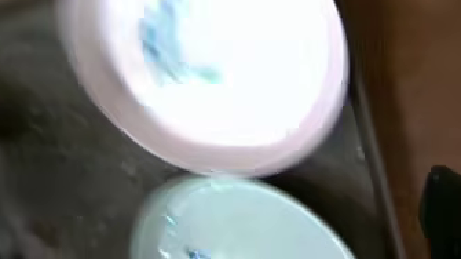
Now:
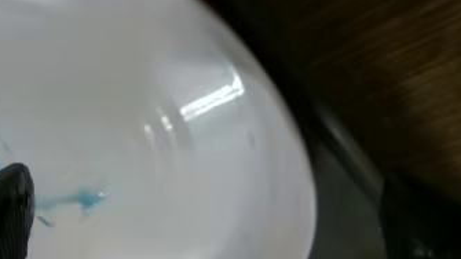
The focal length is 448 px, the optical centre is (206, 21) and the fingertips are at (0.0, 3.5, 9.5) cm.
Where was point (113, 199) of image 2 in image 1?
[219, 80]
